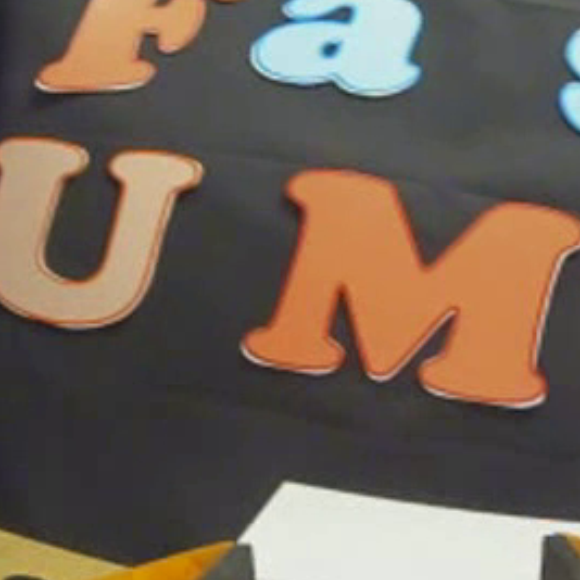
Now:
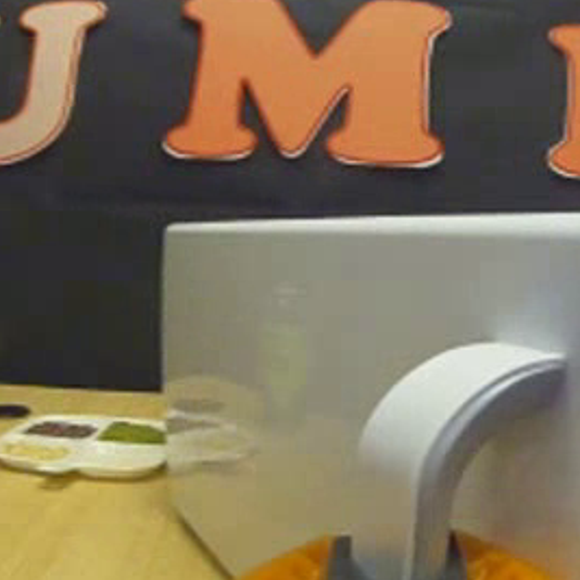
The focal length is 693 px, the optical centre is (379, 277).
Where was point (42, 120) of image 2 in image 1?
[118, 289]
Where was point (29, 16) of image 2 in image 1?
[119, 163]
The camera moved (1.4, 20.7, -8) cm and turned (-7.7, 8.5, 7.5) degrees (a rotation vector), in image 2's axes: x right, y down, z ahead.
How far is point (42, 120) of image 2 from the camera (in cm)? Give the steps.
Same point in image 1: (118, 289)
Lens distortion: too large to triangulate
Depth by eye ~ 90.2 cm
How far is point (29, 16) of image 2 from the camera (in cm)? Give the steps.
Same point in image 1: (119, 163)
Lens distortion: too large to triangulate
Depth by eye ~ 90.5 cm
